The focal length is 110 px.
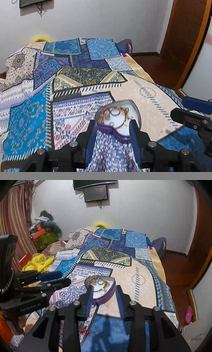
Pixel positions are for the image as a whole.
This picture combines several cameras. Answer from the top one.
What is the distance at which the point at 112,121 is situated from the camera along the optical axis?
232 mm

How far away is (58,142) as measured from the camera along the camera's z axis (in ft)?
0.630

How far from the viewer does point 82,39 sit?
76.5cm

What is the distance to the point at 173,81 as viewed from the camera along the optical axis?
1.503m

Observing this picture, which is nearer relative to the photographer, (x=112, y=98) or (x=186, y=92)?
(x=112, y=98)

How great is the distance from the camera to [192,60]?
878 millimetres

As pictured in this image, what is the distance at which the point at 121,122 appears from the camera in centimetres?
22.9

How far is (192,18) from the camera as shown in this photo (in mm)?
1103

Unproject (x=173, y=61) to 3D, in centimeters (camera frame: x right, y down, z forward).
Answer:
(121.2, -47.0, 171.9)

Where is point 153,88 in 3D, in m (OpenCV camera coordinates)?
(0.152, 0.006, 0.339)

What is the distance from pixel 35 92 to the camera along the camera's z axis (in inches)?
14.88

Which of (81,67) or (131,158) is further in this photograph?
(81,67)

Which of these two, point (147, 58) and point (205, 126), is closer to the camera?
point (205, 126)

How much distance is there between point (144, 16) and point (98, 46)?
1.313 m

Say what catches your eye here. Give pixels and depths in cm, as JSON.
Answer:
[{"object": "bed", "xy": [80, 79], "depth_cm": 34.5}, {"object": "wooden door", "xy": [185, 32], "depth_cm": 132.0}, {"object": "purple heart-shaped tin", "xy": [121, 137], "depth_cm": 19.8}]

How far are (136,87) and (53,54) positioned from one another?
0.531 metres

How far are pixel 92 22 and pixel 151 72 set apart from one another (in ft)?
3.721

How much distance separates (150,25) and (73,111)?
1.947m
